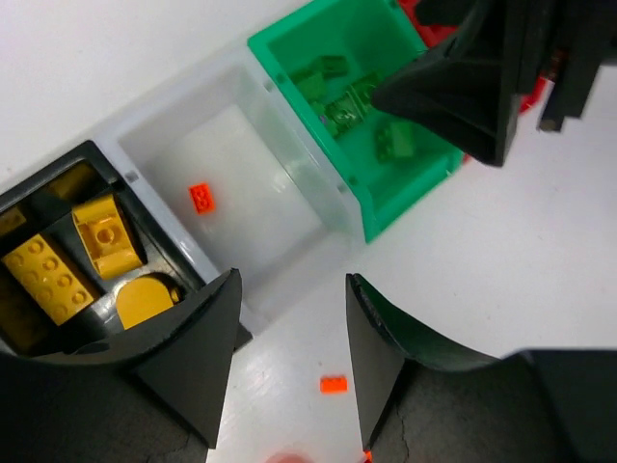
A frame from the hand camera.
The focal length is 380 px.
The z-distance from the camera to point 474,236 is 15 inches.
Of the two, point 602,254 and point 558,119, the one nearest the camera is point 558,119.
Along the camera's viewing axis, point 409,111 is 8 inches out.
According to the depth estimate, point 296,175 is 13 inches from the camera.
